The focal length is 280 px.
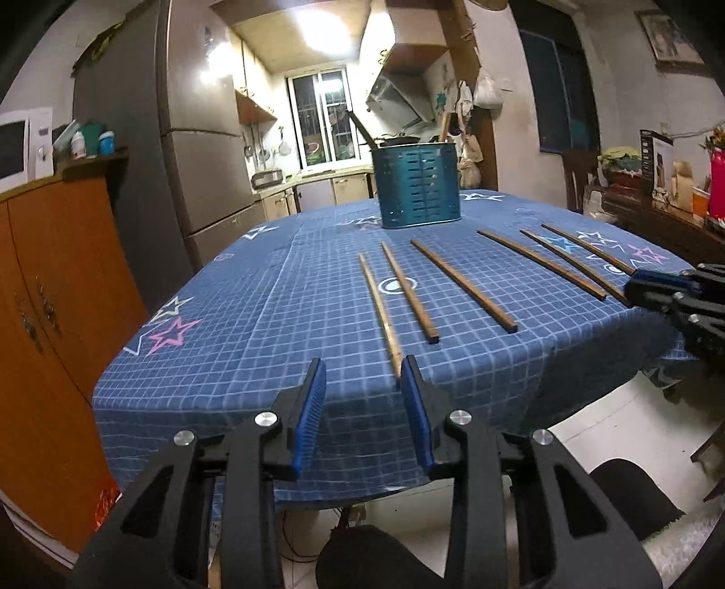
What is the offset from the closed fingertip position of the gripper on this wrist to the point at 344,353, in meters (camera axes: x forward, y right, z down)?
(0.052, -0.013, 0.001)

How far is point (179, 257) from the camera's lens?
2.486ft

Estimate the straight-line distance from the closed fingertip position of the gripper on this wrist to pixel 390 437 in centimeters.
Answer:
6.2

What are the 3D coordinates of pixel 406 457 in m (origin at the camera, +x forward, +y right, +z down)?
(0.167, 0.029, 0.108)

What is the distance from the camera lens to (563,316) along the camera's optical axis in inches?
6.70

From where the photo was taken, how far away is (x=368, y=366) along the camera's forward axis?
0.550ft

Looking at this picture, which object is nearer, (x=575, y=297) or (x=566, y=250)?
(x=575, y=297)

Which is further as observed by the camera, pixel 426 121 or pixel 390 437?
pixel 426 121

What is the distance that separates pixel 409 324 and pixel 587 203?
192.5cm

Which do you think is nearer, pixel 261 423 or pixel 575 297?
pixel 261 423

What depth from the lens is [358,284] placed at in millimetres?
280

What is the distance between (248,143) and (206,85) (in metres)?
2.390

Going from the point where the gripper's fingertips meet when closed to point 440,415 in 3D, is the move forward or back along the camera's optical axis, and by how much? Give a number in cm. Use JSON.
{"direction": "back", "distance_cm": 5.3}

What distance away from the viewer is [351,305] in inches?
9.53

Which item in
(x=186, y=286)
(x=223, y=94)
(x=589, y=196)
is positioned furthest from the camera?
(x=589, y=196)

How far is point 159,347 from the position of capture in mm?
226

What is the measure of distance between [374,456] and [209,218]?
928 mm

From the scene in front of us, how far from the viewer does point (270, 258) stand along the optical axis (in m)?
0.421

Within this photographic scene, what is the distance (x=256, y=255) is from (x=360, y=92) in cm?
351.5

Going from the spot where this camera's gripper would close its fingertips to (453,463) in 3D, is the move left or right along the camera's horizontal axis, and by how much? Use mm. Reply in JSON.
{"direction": "right", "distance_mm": 23}

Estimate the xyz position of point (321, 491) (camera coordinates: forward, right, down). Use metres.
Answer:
(0.175, -0.033, 0.147)

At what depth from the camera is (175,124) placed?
1.895 feet

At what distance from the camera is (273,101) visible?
2.629m

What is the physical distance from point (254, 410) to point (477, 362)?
5.40 inches

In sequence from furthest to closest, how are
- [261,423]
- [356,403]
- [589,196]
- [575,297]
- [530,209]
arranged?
[589,196] → [530,209] → [575,297] → [356,403] → [261,423]

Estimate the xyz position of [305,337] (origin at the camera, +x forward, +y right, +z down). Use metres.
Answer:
(0.209, -0.045, 0.029)

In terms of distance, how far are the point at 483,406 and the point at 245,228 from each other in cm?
114.2
